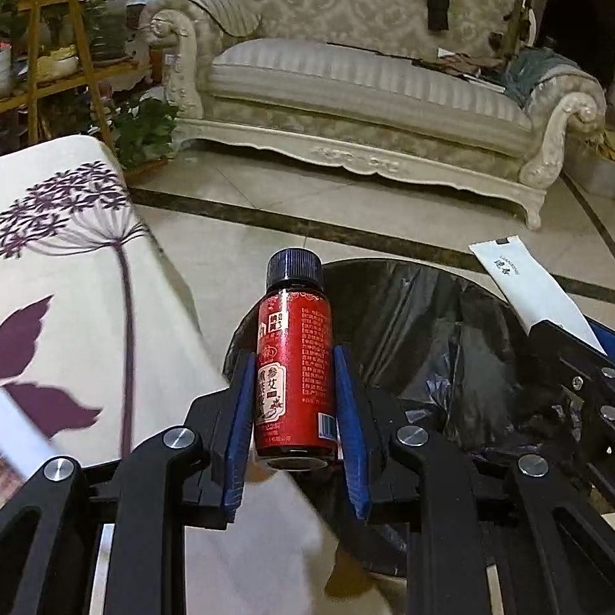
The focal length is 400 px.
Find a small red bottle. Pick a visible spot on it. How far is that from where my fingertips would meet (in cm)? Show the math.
Where the fingertips would meet: pixel (293, 367), depth ≈ 13.1 cm
Small red bottle: pixel (294, 426), depth ≈ 9.8 cm
Ahead = object depth − fingertip depth = 9.8 − 13.1 = -3.3 cm
Right of the fingertips ≈ 0.0 cm
Down from the fingertips ≈ 0.8 cm
Total distance = √(ahead² + right² + down²) = √((-3.3)² + 0.0² + 0.8²) = 3.4 cm
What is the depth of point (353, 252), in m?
1.263
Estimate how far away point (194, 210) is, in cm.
134.1
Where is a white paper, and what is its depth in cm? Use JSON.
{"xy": [526, 284], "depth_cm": 15.8}
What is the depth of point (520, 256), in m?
0.170
